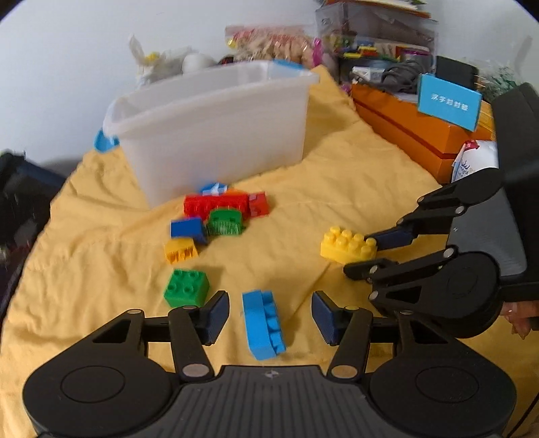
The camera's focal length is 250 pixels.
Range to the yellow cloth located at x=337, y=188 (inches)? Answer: 11 in.
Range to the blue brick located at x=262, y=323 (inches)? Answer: 6 in.
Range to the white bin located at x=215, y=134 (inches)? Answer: 10 in.
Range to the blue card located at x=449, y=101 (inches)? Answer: 9 in.
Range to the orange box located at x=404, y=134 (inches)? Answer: 14 in.
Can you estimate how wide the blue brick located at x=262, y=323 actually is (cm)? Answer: 2 cm.
